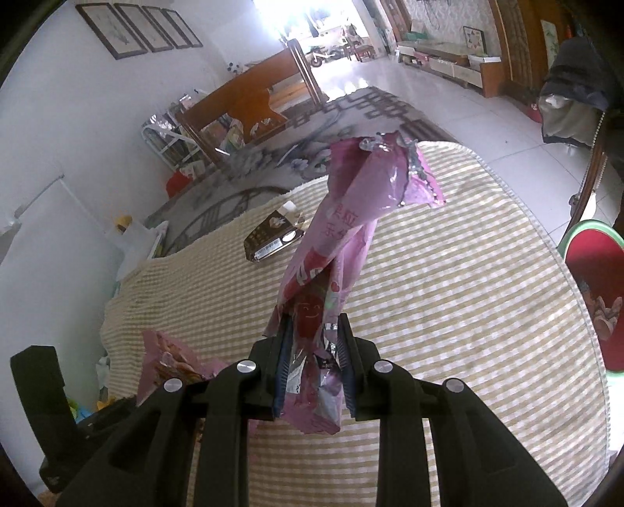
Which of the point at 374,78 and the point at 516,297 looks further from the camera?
the point at 374,78

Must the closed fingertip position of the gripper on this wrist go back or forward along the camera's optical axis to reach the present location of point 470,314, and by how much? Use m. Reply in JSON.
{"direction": "forward", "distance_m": 0.035}

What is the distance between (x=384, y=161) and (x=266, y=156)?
1.559ft

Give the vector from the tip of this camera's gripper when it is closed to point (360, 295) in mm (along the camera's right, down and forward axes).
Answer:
(44, -5, 93)

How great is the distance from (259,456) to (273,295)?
0.179 metres

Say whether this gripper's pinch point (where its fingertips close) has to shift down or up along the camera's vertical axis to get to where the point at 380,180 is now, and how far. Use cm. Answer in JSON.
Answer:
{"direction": "up", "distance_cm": 6.5}

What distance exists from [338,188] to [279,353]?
0.217 feet

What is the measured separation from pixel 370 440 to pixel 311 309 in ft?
0.448

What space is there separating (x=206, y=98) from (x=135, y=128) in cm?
59.0

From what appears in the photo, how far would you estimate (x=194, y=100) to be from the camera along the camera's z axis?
1218 millimetres

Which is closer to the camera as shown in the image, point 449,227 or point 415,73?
point 449,227

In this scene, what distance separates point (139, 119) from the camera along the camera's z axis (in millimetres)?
782

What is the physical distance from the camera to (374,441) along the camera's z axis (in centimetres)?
14.6

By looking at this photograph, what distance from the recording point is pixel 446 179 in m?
0.243

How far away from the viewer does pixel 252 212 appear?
378 mm

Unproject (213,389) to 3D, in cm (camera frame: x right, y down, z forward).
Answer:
(-3.1, 4.0, 6.3)

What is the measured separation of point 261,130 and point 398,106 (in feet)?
1.338

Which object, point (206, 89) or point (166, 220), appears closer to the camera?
point (166, 220)

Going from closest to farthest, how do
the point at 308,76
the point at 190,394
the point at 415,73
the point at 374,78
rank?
the point at 190,394 < the point at 308,76 < the point at 415,73 < the point at 374,78

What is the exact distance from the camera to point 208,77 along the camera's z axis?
168.6cm

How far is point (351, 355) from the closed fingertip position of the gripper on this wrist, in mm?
48

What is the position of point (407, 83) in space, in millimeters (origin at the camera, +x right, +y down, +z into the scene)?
(1093, -2059, 2025)

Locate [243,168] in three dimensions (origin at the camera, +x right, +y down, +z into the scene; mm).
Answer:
(-160, -220, 512)

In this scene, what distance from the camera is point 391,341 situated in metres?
0.186

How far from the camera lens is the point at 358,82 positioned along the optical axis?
2.537 meters

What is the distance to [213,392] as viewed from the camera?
62mm

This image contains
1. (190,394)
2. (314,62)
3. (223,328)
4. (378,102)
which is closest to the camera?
(190,394)
